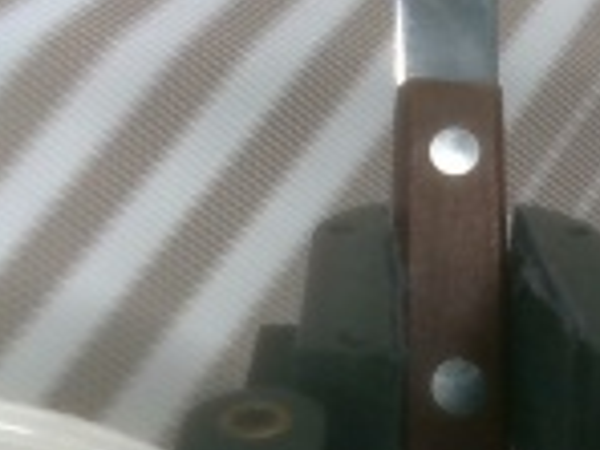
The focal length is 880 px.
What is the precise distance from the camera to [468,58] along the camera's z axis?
9.0cm

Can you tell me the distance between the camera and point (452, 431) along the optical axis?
0.276 ft

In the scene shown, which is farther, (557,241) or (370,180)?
(370,180)

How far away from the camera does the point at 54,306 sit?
180mm

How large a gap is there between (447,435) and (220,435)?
0.089ft

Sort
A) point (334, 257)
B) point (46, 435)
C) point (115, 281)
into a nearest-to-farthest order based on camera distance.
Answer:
point (334, 257) → point (46, 435) → point (115, 281)

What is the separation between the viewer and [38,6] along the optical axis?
196 mm

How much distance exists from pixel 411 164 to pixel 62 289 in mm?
111

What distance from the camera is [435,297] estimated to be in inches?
3.44

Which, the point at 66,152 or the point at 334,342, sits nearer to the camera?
the point at 334,342

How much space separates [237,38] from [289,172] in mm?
33

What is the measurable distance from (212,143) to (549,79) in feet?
0.27

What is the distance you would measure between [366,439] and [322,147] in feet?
0.42

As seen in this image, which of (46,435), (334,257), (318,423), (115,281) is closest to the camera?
(318,423)

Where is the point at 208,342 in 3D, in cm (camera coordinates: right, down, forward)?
(-1.8, 2.4, 18.2)

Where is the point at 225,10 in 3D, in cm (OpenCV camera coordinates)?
(-1.6, -4.9, 20.1)

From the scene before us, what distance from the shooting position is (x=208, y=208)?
18.9 cm

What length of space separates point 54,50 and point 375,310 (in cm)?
13.8

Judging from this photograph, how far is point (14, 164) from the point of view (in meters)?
0.19

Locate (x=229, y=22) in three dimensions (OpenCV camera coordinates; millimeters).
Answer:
(-16, -46, 200)

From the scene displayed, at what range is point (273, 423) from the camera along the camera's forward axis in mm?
68

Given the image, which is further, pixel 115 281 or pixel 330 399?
pixel 115 281

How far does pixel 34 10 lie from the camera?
0.641ft
